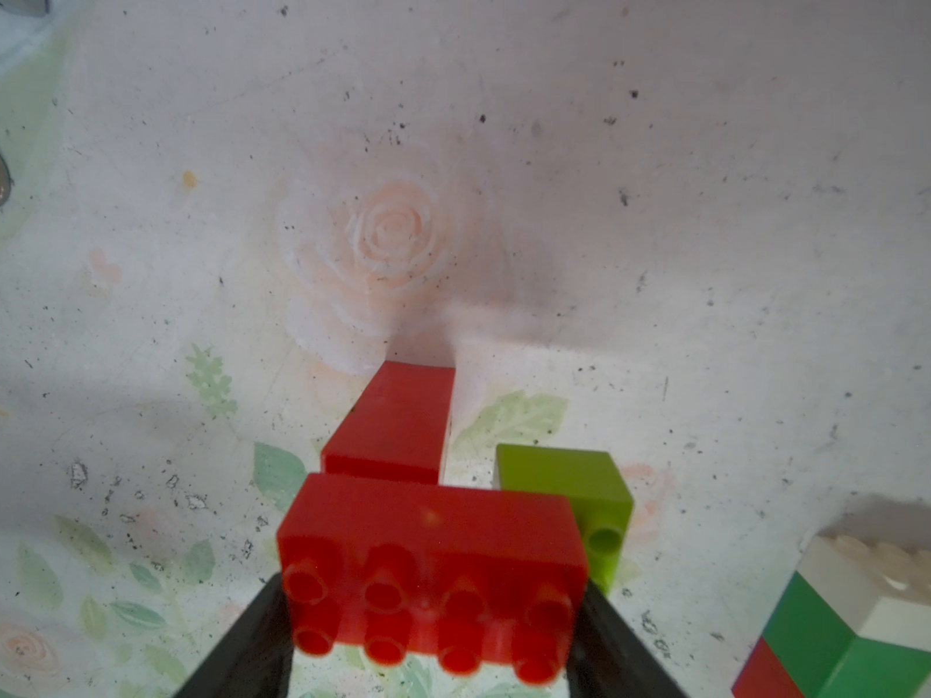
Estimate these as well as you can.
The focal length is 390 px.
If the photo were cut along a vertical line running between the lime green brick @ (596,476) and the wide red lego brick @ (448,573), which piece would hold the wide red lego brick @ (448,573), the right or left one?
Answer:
left
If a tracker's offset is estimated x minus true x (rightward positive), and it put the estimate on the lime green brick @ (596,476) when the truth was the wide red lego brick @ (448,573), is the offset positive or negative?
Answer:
positive
